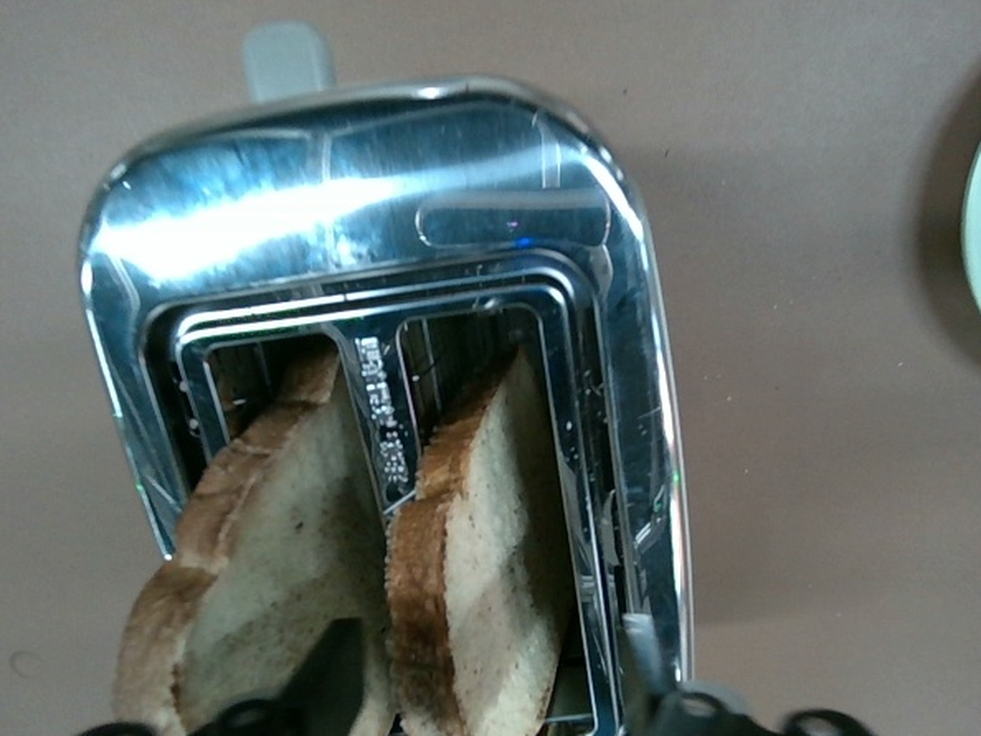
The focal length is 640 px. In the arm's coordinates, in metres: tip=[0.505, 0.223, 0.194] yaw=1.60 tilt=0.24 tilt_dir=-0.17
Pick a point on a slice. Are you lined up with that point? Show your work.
Slice: at (479, 578)
Where the gripper would land: (493, 645)
Gap right in the image ≈ -0.002 m
Gap up in the image ≈ 0.020 m
Image right, in the arm's axes = (cos(yaw), sin(yaw)) = (cos(1.60), sin(1.60)) = (-0.029, 1.000)
Image up, in the arm's axes = (-sin(yaw), cos(yaw)) = (-1.000, -0.029)
Move = gap right · image right + gap up · image up = -0.002 · (-0.029, 1.000) + 0.020 · (-1.000, -0.029) = (-0.020, -0.003) m
New position = tip + move = (0.505, 0.223) + (-0.020, -0.003) = (0.485, 0.220) m
Length of the move = √((-0.020)² + (-0.003)²) = 0.02022 m
Lined up (within 0.02 m)? 0.02022 ≥ 0.02, so no
